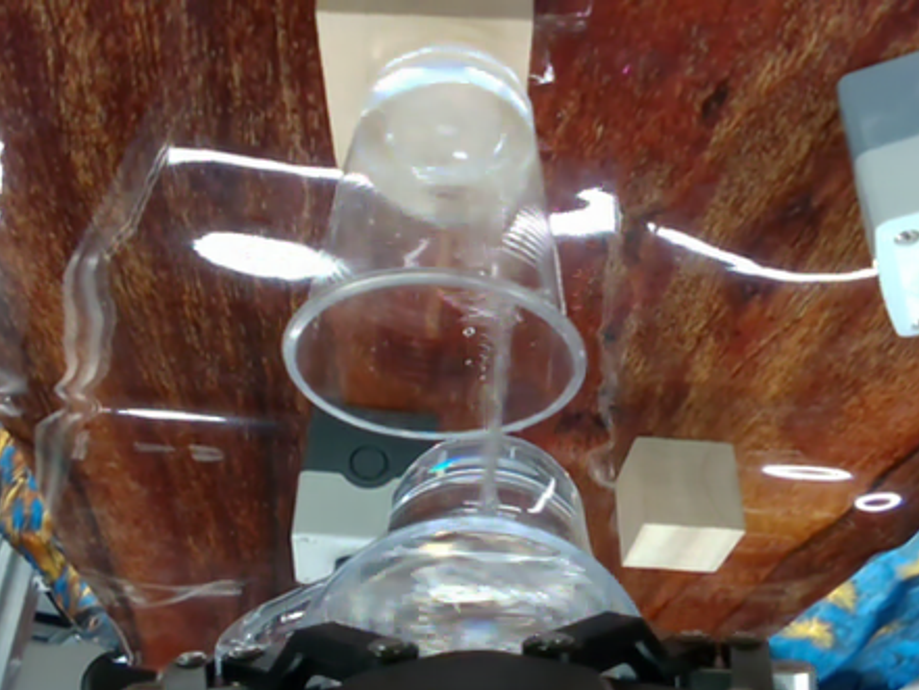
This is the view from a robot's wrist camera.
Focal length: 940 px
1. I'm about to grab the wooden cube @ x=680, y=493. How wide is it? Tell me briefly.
To grasp the wooden cube @ x=680, y=493, the gripper must open about 7.4 centimeters.
